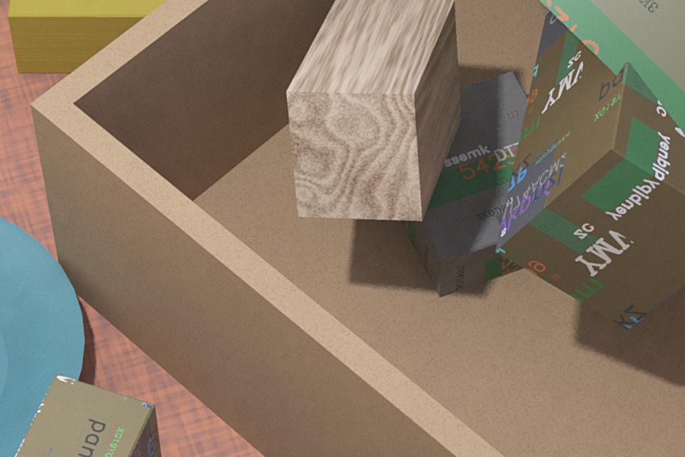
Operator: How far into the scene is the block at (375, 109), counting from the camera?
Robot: 896 millimeters
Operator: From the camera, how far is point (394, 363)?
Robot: 962 millimeters
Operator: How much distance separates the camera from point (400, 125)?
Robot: 897 millimeters
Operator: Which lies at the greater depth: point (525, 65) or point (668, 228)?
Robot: point (525, 65)
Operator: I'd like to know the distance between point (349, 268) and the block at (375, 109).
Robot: 111 millimeters
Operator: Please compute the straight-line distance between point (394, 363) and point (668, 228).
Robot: 147 millimeters
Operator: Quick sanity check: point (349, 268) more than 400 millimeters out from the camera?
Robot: yes
